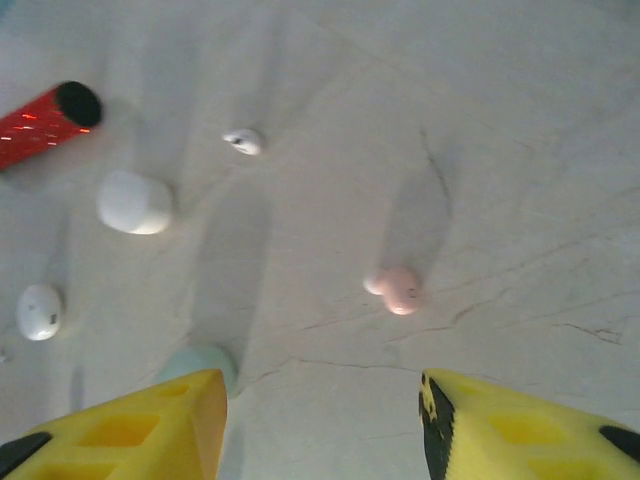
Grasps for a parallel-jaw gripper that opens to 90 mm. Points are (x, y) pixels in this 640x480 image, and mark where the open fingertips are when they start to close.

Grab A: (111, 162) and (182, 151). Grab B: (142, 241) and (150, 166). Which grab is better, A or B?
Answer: B

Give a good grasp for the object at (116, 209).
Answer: [[138, 246], [153, 162]]

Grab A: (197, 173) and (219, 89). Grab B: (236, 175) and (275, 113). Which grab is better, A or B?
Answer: B

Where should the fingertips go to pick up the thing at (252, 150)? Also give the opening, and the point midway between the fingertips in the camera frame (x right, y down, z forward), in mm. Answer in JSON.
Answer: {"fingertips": [[233, 165], [257, 112]], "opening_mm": 35, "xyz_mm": [-42, -62, 237]}

